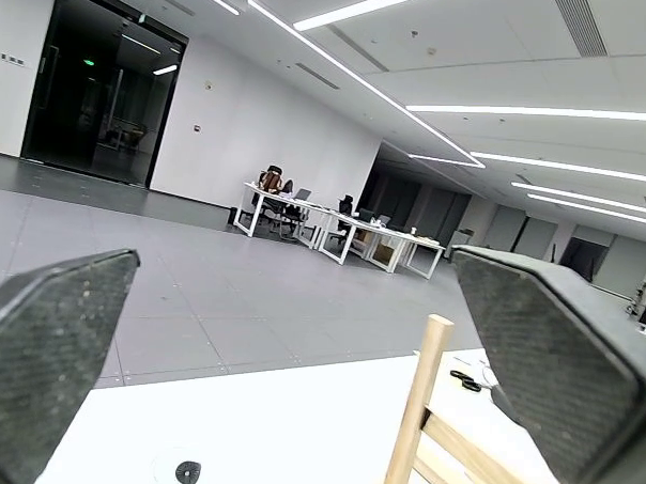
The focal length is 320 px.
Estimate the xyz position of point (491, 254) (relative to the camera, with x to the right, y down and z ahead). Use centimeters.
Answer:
(4.1, 0.3, 7.9)

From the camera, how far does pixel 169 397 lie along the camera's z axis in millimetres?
434

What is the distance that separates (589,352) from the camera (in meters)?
0.053

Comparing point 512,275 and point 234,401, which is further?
point 234,401

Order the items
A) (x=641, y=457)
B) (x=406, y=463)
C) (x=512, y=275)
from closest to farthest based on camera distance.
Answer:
(x=641, y=457) → (x=512, y=275) → (x=406, y=463)

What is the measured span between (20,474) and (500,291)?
3.88 inches

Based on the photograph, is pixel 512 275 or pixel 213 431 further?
pixel 213 431

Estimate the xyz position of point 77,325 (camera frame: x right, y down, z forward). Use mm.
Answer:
(-53, 18, 68)

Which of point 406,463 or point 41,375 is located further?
point 406,463

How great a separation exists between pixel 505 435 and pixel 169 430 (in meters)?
0.622

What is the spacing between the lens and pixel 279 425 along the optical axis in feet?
1.509

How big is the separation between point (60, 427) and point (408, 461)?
354 mm

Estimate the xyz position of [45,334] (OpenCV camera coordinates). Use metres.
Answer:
(-0.052, 0.017, 0.058)

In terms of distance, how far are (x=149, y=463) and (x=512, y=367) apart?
405 mm

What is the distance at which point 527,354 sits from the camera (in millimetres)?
66

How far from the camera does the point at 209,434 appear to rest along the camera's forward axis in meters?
0.399

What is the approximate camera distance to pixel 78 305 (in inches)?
2.68

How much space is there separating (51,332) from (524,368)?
94 millimetres

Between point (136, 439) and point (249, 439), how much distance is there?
13.4 centimetres

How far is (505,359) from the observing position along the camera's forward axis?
73 mm

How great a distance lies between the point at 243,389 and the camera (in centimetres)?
50.7

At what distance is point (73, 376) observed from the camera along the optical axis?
6.7cm

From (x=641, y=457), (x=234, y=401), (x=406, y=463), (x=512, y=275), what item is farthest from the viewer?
(x=234, y=401)
